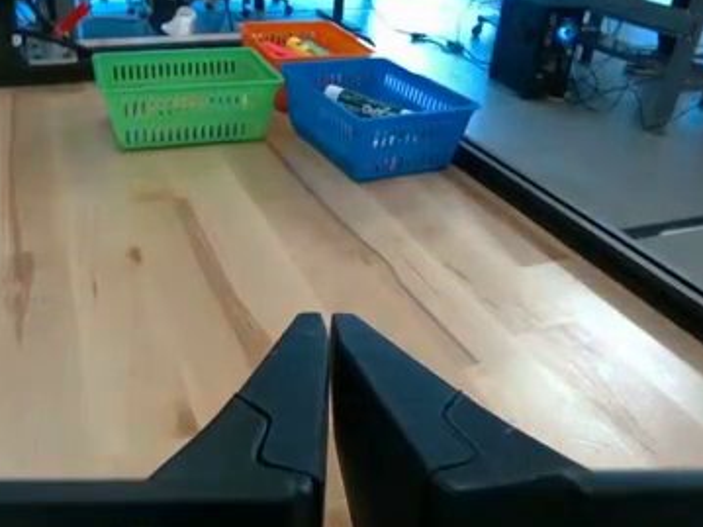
**Which one is farther, camera-wise: the point at (128, 259) or the point at (98, 433)?**
The point at (128, 259)

**Does the point at (668, 28) lie beyond 20 feet of the camera? True or false?**
False

**Which one is more in the foreground, the point at (676, 238) or the point at (555, 87)?**
The point at (676, 238)

**So which is further, the point at (253, 255) or the point at (525, 110)?**
The point at (525, 110)

